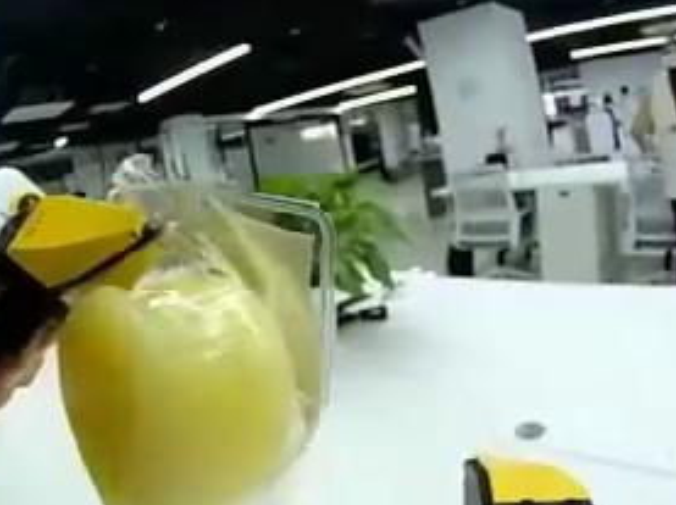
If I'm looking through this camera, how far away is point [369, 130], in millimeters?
Around 5771mm.

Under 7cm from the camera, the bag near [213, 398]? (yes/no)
No

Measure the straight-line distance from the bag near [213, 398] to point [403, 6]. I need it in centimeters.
I'd say 576cm.

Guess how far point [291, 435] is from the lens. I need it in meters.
It's roughly 0.13m from the lens.

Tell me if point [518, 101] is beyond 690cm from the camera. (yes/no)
No

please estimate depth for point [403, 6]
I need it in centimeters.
Around 516cm.

